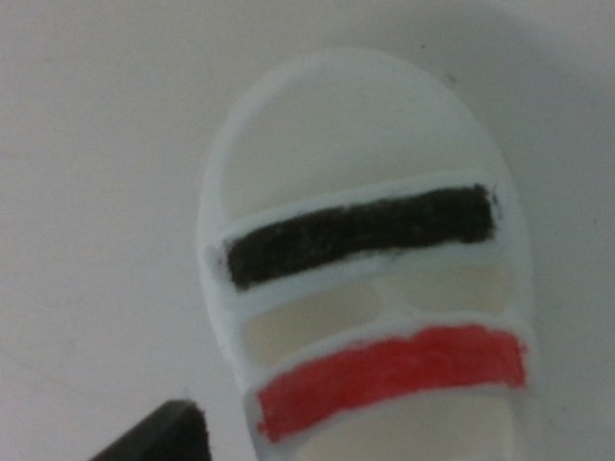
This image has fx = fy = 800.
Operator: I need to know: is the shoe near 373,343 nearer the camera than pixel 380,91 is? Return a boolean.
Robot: True
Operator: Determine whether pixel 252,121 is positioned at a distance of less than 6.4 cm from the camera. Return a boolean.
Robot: False
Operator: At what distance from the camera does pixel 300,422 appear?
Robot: About 12.4 cm
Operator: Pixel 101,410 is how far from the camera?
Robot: About 17.3 cm
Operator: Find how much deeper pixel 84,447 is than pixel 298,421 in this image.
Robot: About 5.0 cm
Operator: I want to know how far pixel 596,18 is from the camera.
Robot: About 15.6 cm
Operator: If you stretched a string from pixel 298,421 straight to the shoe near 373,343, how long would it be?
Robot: About 1.7 cm
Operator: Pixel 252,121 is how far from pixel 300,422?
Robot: About 5.9 cm
